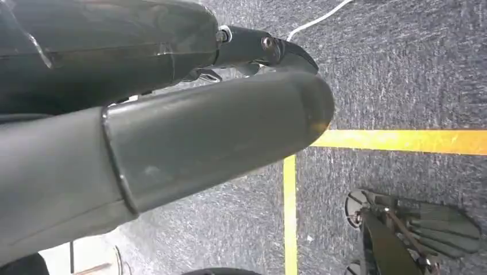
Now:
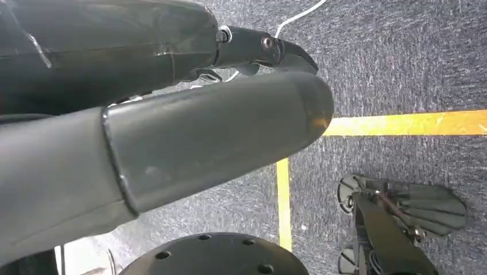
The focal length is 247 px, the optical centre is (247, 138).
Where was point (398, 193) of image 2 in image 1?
[409, 212]
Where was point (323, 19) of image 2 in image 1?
[335, 28]
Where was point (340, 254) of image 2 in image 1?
[346, 268]
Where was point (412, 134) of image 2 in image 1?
[424, 151]
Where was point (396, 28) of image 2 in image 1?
[411, 41]
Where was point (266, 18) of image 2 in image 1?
[276, 24]
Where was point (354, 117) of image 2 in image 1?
[364, 129]
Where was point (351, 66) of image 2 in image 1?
[363, 78]
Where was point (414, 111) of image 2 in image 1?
[427, 127]
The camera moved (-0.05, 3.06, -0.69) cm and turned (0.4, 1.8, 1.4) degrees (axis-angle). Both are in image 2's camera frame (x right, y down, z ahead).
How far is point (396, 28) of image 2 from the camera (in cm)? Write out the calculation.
Match in image 1: (411, 41)
Lens distortion: small
Without the rotation = (411, 41) rotated by (-0.4, -1.8, -1.4) degrees = (397, 41)
Shift in y = 41 - 28 = 13 px
Pixels from centre = 41 - 138 = -97 px
Depth = (focal length · move down - pixels from centre · move ahead) / shift = (247 · 3.06 - (-97) · (-0.69)) / 13 = (755.82 - 66.93) / 13 = 688.89 / 13 = 53.0 cm
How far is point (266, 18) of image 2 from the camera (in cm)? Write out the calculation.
Match in image 1: (276, 24)
Lens distortion: small
Without the rotation = (276, 24) rotated by (-0.4, -1.8, -1.4) degrees = (265, 26)
Shift in y = 26 - 18 = 8 px, too small to triangulate
Estimated depth ≈ 78.7 cm
